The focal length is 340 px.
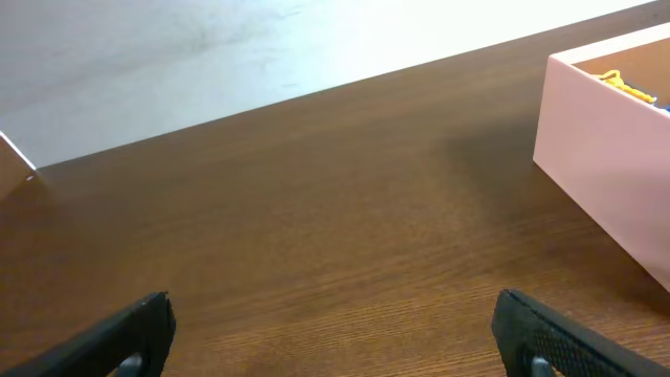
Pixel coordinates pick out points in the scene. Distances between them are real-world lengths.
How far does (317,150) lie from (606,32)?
1.537 feet

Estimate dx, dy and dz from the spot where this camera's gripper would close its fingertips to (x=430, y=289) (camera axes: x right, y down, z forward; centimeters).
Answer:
(7.2, 4.1, 15.9)

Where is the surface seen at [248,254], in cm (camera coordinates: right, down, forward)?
(-8.4, 6.3, 32.7)

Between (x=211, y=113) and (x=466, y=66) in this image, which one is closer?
(x=466, y=66)

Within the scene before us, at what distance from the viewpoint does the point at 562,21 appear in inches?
21.69

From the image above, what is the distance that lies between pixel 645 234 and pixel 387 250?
174mm

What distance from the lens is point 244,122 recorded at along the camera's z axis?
0.569 meters

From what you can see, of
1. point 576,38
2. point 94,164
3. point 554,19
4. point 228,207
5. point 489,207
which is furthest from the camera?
point 94,164

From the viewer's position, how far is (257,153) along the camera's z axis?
476mm

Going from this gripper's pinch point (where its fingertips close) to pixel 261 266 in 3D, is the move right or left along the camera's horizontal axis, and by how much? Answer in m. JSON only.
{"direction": "left", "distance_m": 0.068}

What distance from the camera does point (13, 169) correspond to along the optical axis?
604 millimetres

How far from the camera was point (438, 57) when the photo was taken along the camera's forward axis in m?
0.573

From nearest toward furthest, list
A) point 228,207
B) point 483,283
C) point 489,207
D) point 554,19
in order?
point 483,283 → point 489,207 → point 228,207 → point 554,19

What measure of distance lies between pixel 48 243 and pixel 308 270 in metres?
0.367

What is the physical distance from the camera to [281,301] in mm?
277

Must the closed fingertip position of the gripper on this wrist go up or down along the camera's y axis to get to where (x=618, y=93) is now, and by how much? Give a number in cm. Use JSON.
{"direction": "up", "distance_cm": 9.4}

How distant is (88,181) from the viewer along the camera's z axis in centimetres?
54.1

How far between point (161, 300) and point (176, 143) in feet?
1.768

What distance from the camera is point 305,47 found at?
0.548 meters

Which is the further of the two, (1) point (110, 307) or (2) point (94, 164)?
(2) point (94, 164)

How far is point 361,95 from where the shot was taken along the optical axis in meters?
0.539

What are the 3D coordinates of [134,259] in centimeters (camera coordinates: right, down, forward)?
(-21.8, 7.5, 36.4)

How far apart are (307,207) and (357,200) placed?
0.054 meters

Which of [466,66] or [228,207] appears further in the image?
[466,66]

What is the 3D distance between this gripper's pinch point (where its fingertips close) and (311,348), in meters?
0.167

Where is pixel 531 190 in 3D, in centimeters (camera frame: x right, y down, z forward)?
(17.5, 0.1, 30.4)

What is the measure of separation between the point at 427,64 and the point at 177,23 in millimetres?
402
